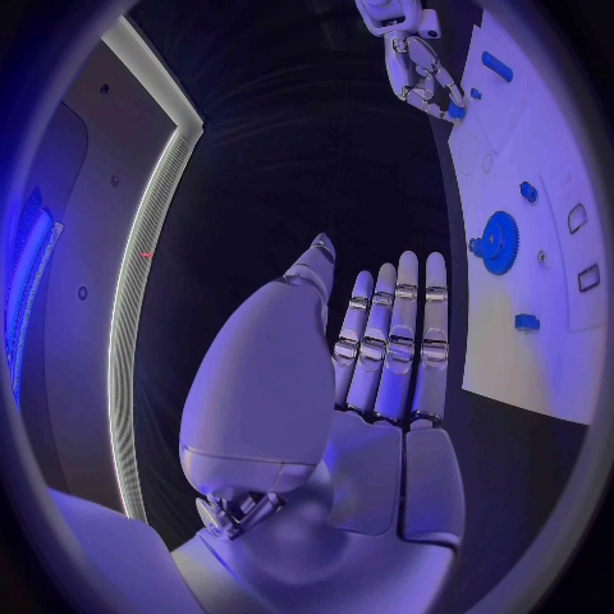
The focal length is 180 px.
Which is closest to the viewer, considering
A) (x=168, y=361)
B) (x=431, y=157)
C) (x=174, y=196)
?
(x=431, y=157)

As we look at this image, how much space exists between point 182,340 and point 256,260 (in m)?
0.554

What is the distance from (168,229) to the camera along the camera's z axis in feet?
3.231

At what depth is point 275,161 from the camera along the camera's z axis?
86.9 cm

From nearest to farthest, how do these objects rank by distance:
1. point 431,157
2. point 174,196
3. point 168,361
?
point 431,157, point 168,361, point 174,196

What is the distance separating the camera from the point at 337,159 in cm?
78.9

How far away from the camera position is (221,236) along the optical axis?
0.852 metres

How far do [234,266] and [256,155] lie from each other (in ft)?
2.033

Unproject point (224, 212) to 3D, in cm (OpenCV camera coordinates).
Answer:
(-48.5, -43.5, 87.8)

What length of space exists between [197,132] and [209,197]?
0.789 meters

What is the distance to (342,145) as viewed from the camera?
801 mm

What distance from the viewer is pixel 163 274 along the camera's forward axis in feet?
3.019

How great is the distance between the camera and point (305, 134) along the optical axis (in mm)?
869

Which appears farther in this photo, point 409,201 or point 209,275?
point 209,275

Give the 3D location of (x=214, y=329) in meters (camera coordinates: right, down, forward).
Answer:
(-0.458, 0.082, 0.770)

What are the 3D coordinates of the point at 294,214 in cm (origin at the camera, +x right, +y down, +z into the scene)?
(-6.9, -35.2, 77.6)

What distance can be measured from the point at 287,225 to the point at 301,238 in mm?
94

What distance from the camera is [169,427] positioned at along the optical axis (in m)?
0.745

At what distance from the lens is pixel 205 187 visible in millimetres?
966

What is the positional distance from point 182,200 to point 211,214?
1.376 feet

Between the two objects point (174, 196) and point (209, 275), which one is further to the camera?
point (174, 196)

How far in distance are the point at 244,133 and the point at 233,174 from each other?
36.2cm

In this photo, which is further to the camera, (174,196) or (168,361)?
(174,196)
